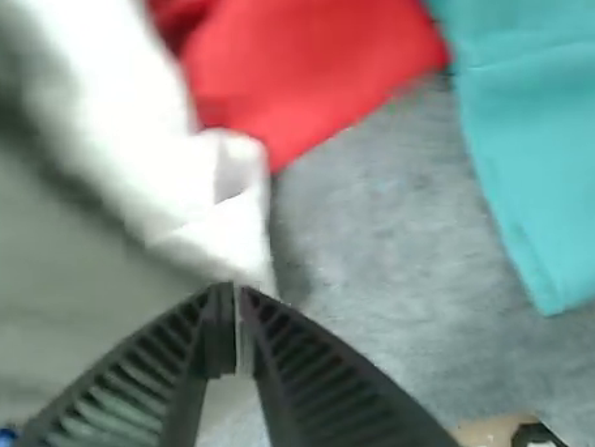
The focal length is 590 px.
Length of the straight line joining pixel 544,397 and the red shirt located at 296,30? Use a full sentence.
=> The distance from pixel 544,397 to the red shirt located at 296,30 is 6.9 in.
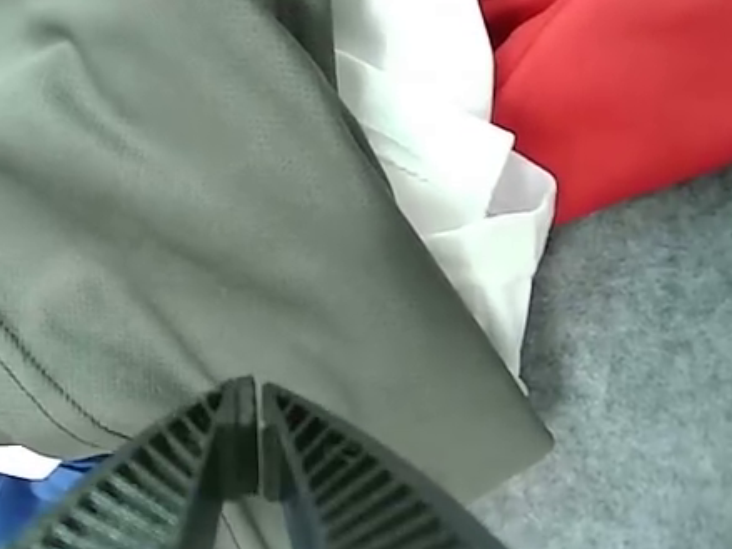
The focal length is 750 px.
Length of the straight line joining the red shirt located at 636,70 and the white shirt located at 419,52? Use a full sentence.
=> The distance from the red shirt located at 636,70 to the white shirt located at 419,52 is 2.2 in.
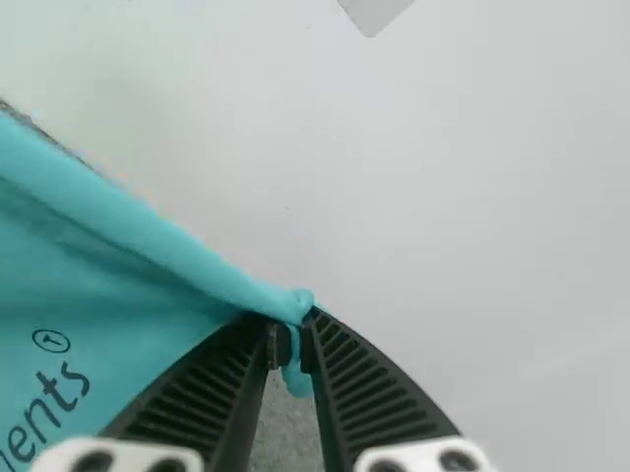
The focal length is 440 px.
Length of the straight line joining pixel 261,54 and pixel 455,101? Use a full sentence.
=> The distance from pixel 261,54 to pixel 455,101 is 8.6 in.
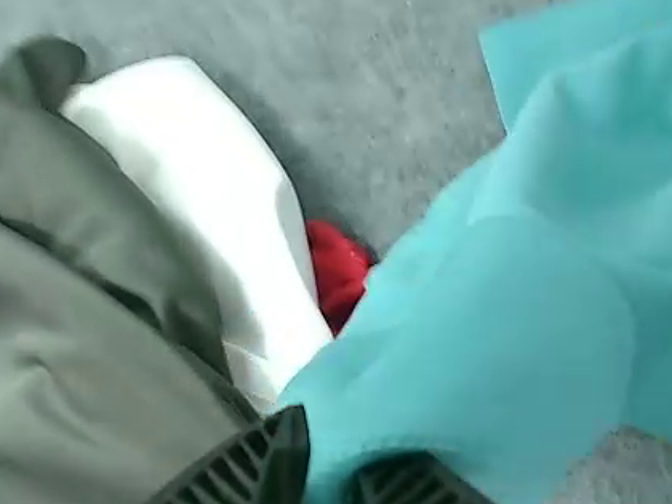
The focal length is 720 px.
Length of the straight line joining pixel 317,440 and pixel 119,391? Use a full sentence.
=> The distance from pixel 317,440 to pixel 119,391 is 5.6 in.
